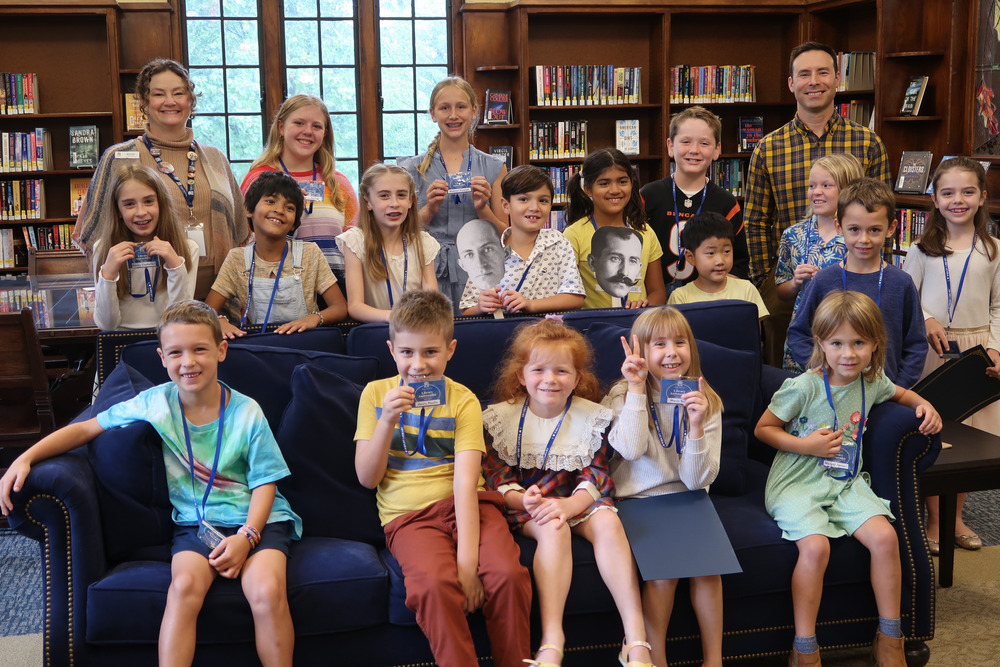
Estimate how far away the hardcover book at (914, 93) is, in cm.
510.2
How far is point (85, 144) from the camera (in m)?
5.566
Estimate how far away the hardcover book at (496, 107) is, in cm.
573.4
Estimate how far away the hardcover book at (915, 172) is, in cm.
501.6
